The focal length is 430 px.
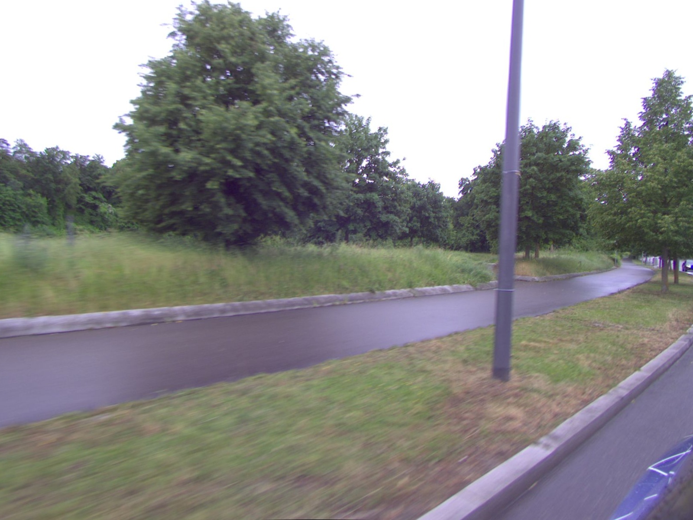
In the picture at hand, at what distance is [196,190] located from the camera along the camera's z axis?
37.3 ft

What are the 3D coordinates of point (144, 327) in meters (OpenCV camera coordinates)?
(-3.28, 1.05, 6.79)

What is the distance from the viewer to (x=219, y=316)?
8000mm

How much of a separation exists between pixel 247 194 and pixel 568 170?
21.2 meters

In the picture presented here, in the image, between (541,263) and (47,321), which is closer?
(47,321)

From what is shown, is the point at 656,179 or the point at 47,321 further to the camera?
the point at 656,179

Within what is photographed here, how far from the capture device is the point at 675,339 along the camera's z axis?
7.95m

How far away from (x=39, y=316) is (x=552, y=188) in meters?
25.8

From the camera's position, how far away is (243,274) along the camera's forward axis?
944cm

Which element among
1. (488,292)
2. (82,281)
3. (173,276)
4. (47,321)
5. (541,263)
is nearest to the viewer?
(47,321)

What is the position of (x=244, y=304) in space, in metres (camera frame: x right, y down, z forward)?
(-2.08, 0.88, 8.65)

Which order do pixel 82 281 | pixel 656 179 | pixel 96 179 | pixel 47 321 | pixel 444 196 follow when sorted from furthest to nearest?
1. pixel 444 196
2. pixel 656 179
3. pixel 96 179
4. pixel 82 281
5. pixel 47 321

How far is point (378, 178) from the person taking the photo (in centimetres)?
2721

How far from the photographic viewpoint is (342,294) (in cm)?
1081

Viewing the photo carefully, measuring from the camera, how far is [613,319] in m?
9.73

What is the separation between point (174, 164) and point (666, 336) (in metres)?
10.3

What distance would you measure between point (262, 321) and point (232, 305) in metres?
1.18

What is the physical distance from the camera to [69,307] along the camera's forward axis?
6626 mm

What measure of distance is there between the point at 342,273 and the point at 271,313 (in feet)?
10.6

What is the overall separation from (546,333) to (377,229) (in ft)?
67.8

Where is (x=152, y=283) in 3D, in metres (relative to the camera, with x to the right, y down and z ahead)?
(-3.69, 0.43, 7.96)

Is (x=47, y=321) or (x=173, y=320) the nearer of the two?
(x=47, y=321)

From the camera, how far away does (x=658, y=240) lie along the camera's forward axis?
17.2 meters
